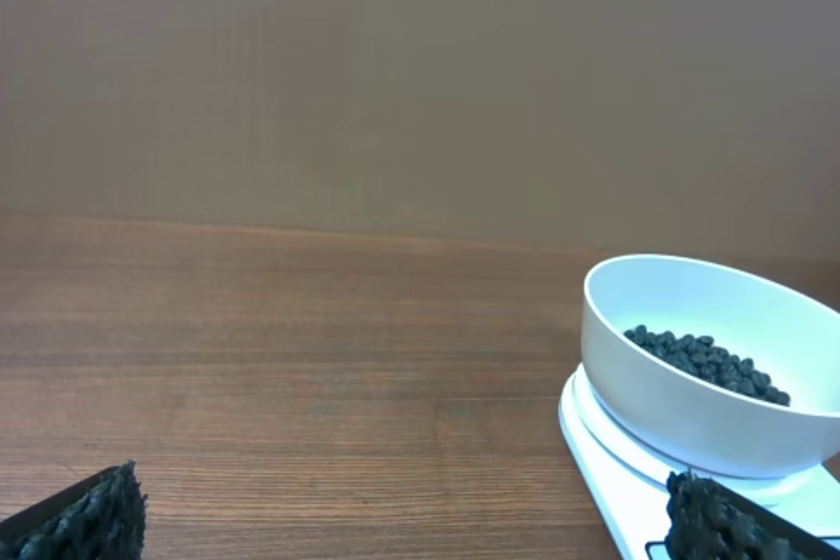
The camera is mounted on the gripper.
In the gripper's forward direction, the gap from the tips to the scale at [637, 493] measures 155 mm.
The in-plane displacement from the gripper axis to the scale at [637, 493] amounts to 117 mm to the right and 152 mm down.
